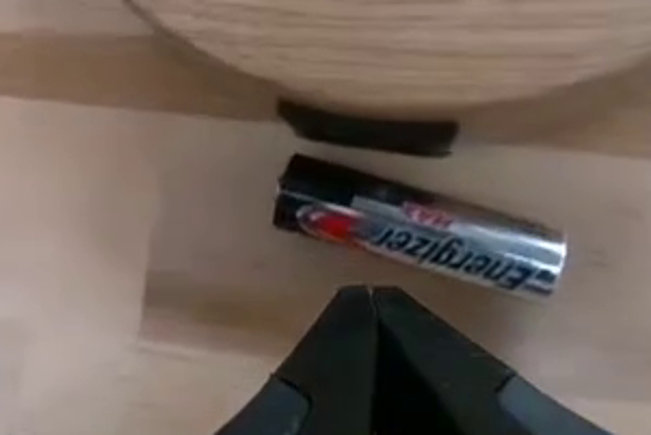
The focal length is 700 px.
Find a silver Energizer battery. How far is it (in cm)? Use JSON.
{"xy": [338, 204], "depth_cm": 12.5}
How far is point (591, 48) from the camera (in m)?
0.099
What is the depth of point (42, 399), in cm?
13.7
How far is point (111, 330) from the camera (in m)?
0.137
